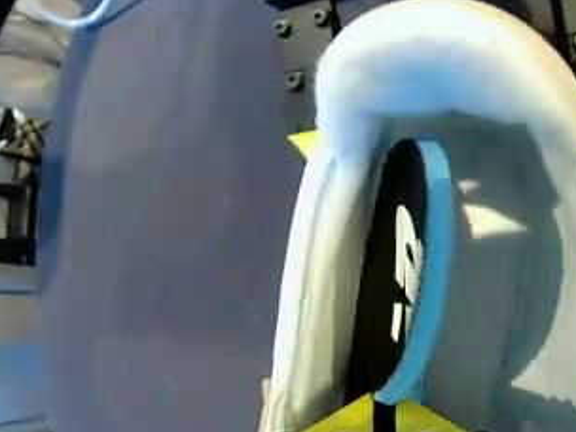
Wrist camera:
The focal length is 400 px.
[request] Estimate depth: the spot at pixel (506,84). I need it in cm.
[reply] 5.7 cm
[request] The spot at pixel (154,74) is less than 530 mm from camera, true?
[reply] yes
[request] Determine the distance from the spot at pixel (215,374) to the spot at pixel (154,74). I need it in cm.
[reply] 21.9 cm
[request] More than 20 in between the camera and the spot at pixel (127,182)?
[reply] no
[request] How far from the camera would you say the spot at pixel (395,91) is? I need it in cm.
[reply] 6.7 cm
